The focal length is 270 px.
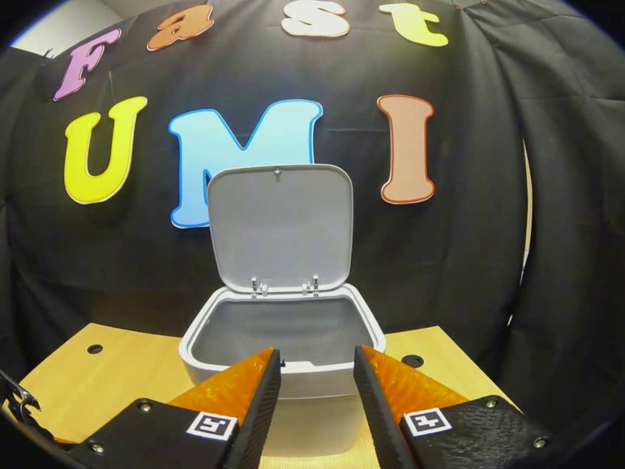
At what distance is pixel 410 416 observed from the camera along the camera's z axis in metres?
0.061

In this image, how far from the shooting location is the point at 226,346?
334 mm

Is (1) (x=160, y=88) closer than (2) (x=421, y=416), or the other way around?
(2) (x=421, y=416)

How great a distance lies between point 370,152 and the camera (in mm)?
530

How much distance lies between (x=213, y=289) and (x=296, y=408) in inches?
16.90

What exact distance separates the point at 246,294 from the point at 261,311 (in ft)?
0.118

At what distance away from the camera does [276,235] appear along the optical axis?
33.9 centimetres

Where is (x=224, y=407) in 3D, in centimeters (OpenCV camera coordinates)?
(-3.5, 7.8, 7.7)

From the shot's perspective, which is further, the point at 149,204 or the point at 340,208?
the point at 149,204

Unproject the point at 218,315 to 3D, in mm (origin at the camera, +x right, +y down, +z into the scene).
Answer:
(-130, 126, 326)

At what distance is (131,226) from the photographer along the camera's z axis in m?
0.526

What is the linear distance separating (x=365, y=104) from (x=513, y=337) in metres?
0.777

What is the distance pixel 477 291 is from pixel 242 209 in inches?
24.65

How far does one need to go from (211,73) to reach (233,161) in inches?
10.84

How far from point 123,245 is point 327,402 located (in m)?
0.616

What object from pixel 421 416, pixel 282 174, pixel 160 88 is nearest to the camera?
pixel 421 416

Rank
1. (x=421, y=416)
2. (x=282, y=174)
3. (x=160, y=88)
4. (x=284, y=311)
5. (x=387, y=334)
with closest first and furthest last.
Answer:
(x=421, y=416) < (x=282, y=174) < (x=284, y=311) < (x=160, y=88) < (x=387, y=334)

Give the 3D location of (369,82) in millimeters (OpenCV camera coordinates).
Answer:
(131, -402, 497)

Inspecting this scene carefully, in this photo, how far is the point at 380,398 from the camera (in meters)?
0.083

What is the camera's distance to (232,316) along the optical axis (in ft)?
1.181

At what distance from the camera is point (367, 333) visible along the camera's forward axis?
9.54 inches

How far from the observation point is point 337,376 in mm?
193
